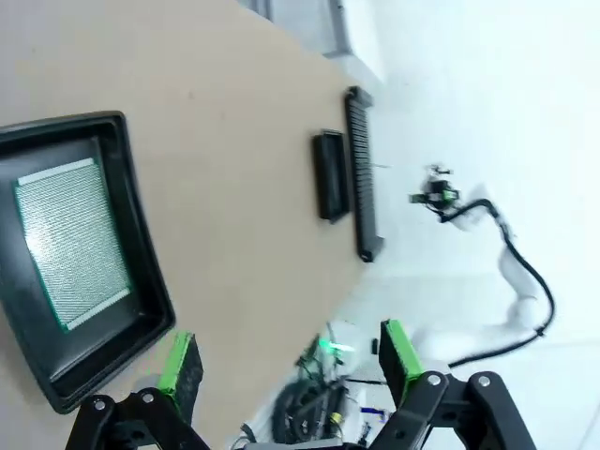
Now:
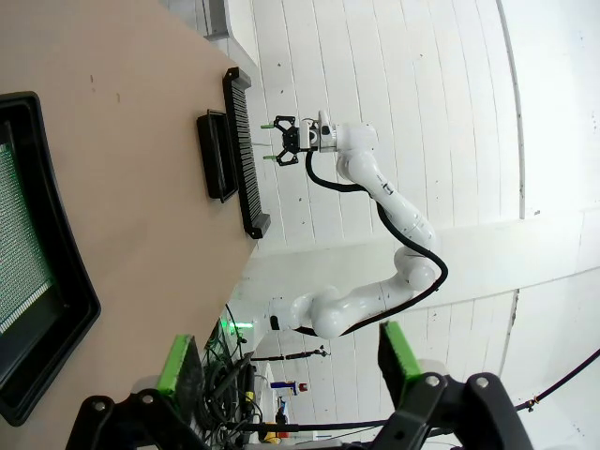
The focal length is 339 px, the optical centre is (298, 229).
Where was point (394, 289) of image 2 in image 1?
[502, 328]
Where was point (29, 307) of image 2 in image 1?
[103, 310]
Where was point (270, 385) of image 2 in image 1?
[360, 410]
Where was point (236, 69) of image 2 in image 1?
[357, 89]
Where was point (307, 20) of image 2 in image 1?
[431, 38]
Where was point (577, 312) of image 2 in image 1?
out of view
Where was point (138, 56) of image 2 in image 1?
[245, 73]
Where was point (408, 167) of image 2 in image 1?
[532, 198]
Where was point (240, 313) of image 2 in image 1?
[342, 334]
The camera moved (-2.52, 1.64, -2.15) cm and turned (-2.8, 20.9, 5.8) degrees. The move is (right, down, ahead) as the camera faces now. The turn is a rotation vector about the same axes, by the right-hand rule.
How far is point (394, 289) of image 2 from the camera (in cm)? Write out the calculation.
Match in image 1: (502, 328)
Lens distortion: too large to triangulate
Depth ≈ 103.5 cm
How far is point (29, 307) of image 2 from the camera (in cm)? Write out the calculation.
Match in image 1: (103, 310)
Lens distortion: too large to triangulate
Depth ≈ 19.4 cm
